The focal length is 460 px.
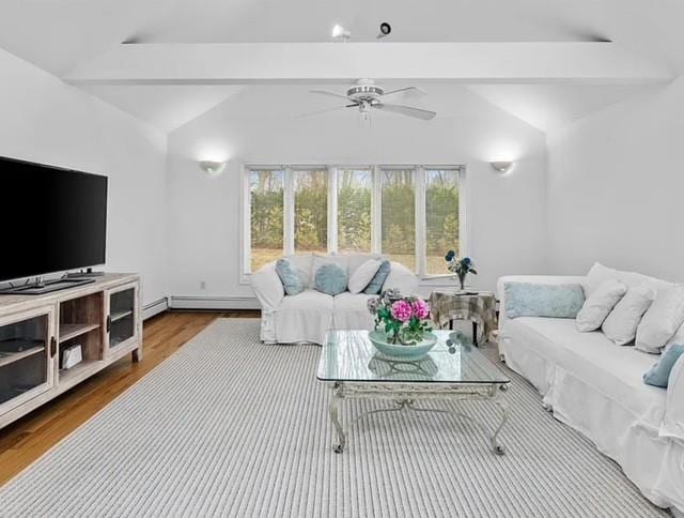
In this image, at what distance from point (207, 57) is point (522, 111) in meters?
4.10

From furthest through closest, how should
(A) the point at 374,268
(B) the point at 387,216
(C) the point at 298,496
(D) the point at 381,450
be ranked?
1. (B) the point at 387,216
2. (A) the point at 374,268
3. (D) the point at 381,450
4. (C) the point at 298,496

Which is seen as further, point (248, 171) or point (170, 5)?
point (248, 171)

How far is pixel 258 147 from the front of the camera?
653 cm

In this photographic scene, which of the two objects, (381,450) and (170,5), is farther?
(170,5)

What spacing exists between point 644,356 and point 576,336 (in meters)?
0.49

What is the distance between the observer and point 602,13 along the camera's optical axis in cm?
365

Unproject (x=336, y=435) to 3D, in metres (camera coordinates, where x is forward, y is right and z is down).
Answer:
(2.64, -0.03, 1.00)

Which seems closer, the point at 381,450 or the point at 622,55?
the point at 381,450

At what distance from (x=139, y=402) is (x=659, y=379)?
120 inches

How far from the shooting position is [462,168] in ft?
21.6

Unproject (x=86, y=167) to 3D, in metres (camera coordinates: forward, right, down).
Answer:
(4.47, -2.47, -0.88)

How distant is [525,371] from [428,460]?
1530 millimetres

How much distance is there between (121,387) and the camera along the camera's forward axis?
347 cm

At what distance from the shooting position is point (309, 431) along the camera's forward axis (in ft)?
8.87

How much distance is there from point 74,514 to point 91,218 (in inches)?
98.7

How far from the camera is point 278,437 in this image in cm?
264

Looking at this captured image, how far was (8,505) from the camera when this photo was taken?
1.96 meters

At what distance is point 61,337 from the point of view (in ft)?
10.2

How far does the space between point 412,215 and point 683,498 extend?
507cm

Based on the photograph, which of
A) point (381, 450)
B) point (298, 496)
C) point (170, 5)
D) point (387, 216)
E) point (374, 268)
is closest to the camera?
point (298, 496)

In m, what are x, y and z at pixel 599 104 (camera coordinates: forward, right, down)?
(4.96, 2.75, -1.65)

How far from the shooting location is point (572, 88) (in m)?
4.93
